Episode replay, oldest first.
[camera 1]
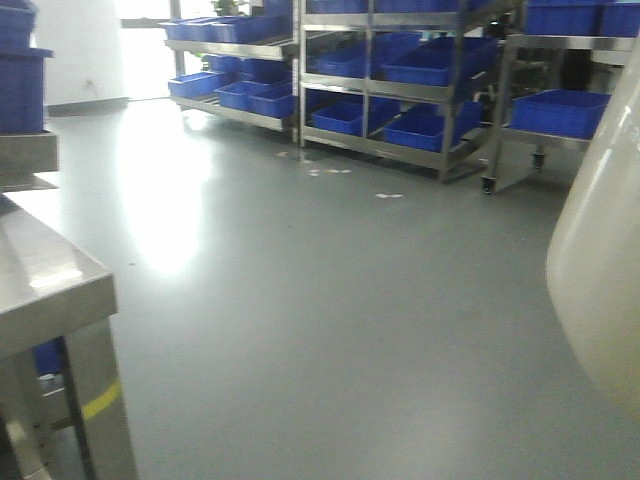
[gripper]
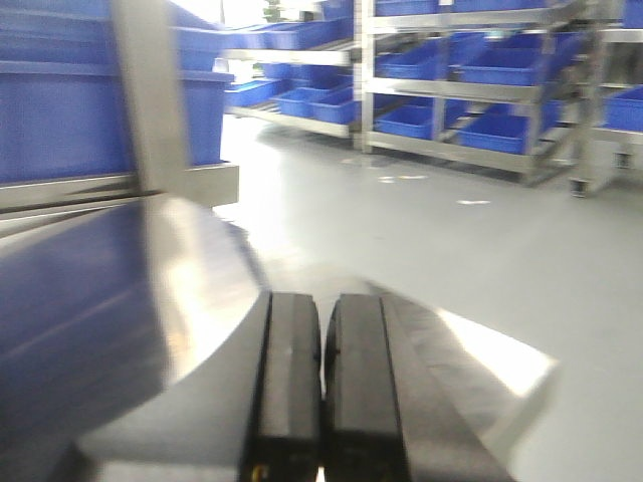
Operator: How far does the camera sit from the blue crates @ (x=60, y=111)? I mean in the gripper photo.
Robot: Approximately 66.3 cm.
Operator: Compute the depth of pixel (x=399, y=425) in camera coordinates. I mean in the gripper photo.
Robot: Approximately 7.4 cm.
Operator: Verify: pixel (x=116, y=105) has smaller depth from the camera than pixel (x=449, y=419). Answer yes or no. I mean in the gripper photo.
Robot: No.
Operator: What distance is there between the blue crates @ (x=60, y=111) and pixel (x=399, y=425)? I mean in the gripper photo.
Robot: Approximately 70.4 cm.
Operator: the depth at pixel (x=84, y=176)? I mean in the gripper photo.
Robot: Approximately 69.6 cm.
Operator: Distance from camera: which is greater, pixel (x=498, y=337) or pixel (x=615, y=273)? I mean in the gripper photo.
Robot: Pixel (x=615, y=273).
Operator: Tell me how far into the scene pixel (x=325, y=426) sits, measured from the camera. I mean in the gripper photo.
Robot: Approximately 8.0 cm.
